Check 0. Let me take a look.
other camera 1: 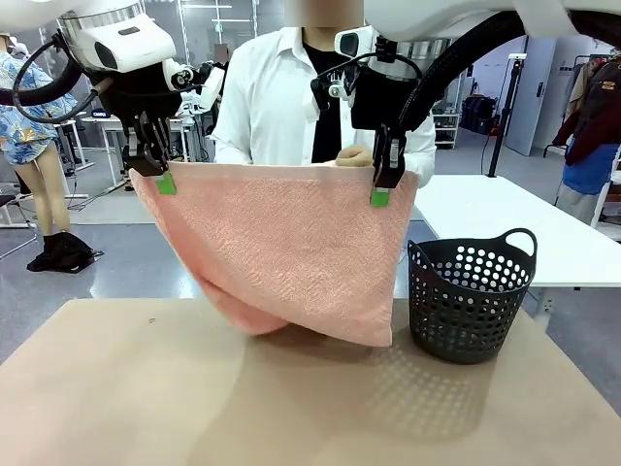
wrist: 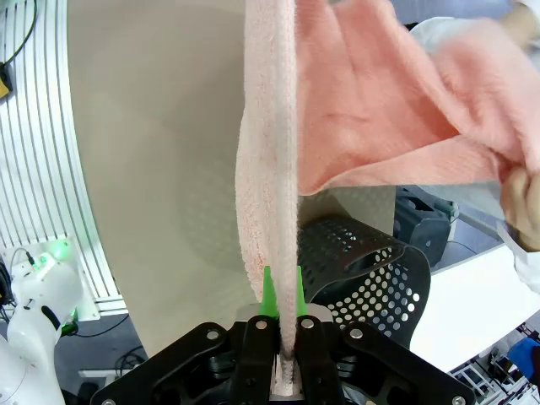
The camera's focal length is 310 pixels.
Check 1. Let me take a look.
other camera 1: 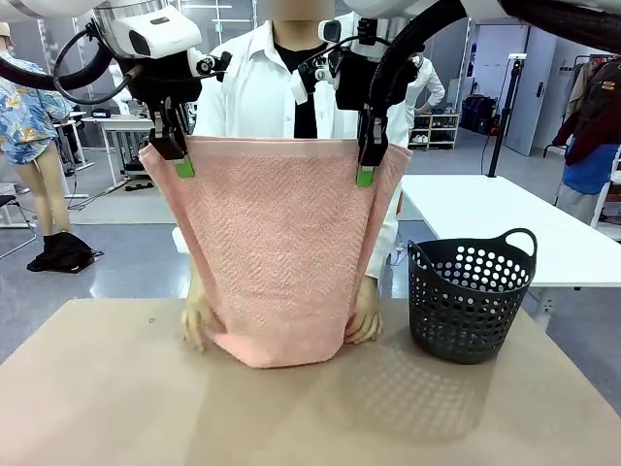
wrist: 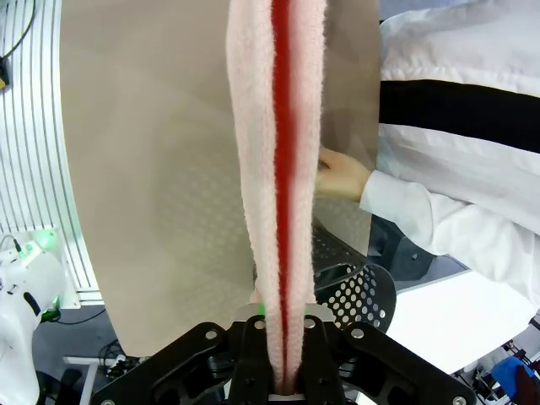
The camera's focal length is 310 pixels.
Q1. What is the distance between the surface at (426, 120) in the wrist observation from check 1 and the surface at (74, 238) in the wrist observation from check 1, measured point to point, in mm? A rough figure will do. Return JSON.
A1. {"answer_mm": 799}

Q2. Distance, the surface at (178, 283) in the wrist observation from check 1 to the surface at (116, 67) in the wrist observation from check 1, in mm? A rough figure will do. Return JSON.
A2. {"answer_mm": 427}

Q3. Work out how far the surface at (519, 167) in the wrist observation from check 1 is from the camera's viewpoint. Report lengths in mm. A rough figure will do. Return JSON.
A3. {"answer_mm": 299}

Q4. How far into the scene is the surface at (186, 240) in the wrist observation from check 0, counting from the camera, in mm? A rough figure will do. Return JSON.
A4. {"answer_mm": 543}

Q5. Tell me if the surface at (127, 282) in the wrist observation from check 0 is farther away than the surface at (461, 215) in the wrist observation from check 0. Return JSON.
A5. {"answer": false}

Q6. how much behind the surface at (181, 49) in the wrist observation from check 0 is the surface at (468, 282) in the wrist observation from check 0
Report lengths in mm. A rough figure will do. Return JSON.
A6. {"answer_mm": 383}

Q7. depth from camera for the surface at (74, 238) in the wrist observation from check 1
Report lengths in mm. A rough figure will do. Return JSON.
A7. {"answer_mm": 643}

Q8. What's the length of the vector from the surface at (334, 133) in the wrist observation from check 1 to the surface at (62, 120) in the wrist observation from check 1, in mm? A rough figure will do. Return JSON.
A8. {"answer_mm": 504}

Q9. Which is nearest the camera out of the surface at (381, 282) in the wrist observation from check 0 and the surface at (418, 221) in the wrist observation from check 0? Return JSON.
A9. {"answer": "surface at (381, 282) in the wrist observation from check 0"}

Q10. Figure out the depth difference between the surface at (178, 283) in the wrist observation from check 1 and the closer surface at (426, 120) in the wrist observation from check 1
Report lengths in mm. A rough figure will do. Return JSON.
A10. {"answer_mm": 145}

